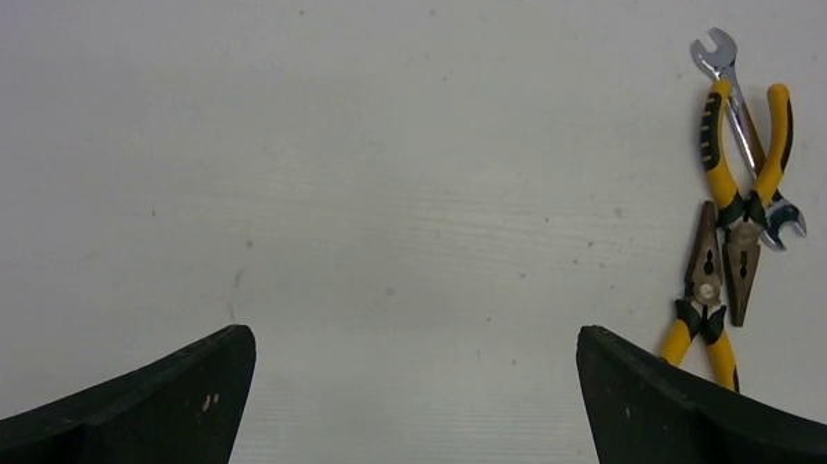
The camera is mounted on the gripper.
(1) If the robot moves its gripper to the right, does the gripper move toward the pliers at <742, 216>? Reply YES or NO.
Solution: YES
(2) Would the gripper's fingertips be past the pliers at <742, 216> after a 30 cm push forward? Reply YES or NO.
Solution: YES
